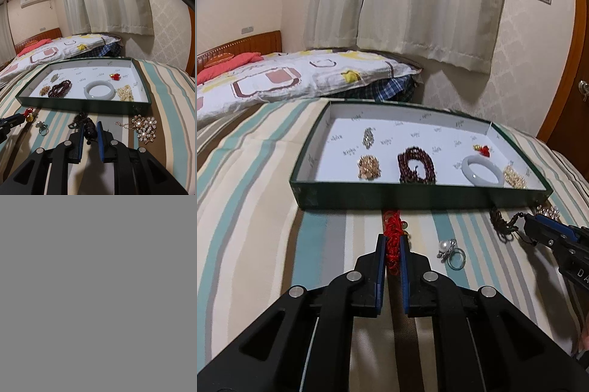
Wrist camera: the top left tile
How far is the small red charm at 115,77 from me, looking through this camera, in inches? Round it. 10
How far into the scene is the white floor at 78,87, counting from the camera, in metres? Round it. 0.24
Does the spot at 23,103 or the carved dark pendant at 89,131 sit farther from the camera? spot at 23,103
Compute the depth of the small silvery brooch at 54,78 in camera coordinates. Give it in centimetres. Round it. 29
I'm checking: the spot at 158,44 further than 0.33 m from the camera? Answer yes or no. yes
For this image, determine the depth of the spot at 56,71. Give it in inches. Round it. 13
